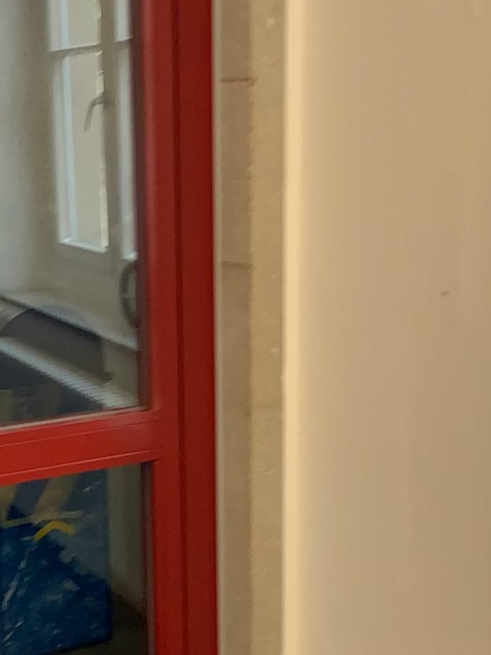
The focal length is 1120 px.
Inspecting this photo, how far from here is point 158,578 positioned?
6.64 feet

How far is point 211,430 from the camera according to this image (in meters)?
1.99

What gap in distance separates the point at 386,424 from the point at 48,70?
2.70 m

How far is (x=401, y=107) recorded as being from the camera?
68.6 inches

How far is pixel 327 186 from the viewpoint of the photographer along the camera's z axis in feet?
6.22

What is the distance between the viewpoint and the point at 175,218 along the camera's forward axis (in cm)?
189

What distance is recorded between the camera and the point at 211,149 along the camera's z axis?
190 cm

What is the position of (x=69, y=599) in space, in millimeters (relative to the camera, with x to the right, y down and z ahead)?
(-535, 825, 3357)

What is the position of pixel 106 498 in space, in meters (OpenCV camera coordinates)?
(-0.43, 0.53, 3.43)

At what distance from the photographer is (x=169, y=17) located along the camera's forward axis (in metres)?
1.83

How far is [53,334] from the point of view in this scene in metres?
3.25

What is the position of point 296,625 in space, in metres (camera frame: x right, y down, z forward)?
(0.09, 0.55, 2.07)

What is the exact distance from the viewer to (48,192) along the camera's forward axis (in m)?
4.24
